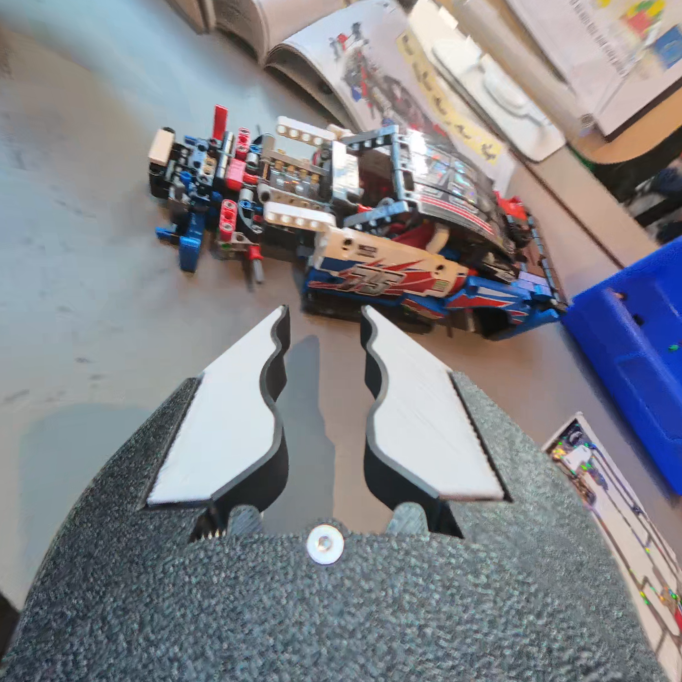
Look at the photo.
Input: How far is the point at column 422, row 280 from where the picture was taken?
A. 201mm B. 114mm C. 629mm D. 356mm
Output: A
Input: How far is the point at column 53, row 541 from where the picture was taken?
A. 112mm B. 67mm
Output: A
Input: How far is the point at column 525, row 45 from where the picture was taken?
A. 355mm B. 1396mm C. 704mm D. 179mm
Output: A
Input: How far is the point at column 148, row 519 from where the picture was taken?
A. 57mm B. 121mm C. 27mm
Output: A
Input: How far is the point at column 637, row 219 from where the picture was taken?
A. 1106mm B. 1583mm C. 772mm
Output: B
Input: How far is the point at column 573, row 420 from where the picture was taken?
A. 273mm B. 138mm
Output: A
